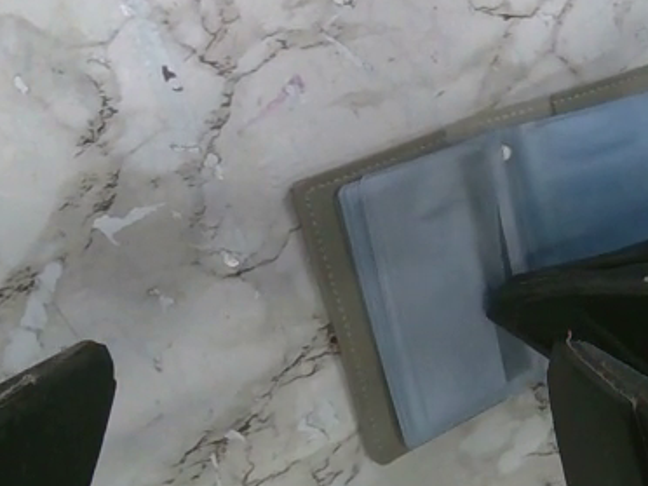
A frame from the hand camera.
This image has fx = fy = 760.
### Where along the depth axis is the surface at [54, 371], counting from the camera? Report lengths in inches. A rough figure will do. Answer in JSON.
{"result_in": 5}

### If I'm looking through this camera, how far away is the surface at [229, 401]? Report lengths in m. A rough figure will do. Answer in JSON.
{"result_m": 0.24}

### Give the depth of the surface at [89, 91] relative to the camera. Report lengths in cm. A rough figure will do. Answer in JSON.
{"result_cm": 21}

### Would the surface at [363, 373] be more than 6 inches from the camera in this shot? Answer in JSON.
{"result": true}

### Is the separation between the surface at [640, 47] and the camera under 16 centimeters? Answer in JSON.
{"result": false}

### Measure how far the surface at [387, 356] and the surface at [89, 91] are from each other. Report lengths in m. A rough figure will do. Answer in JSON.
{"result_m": 0.12}

